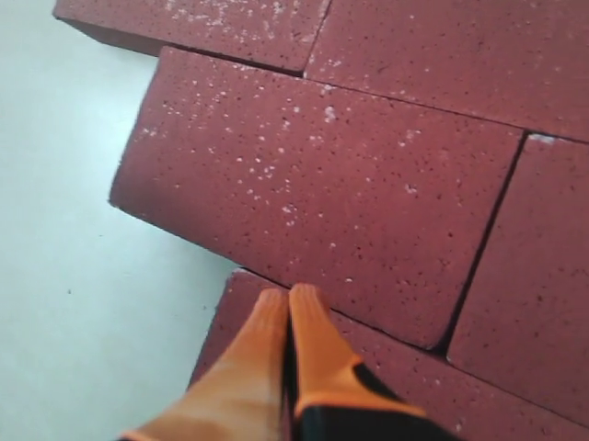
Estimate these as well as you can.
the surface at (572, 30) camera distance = 21.8 centimeters
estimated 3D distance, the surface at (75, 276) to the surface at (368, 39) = 30.1 centimeters
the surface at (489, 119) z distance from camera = 22.7 centimeters
